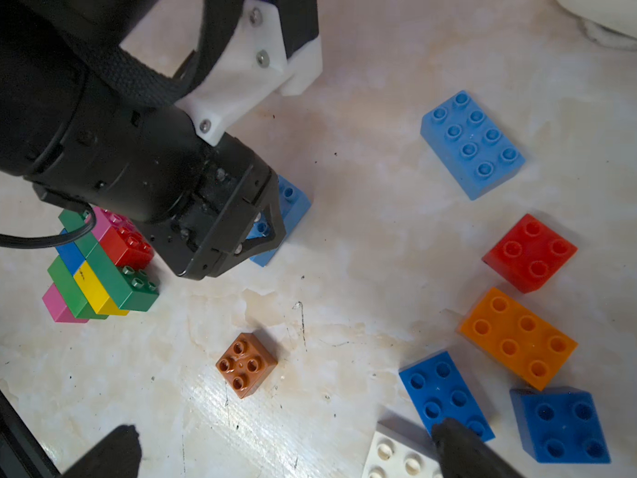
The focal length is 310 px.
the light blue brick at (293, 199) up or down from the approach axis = up
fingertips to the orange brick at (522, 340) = 157 mm
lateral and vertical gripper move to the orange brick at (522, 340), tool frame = 133 mm right and 26 mm down
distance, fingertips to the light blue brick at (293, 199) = 176 mm
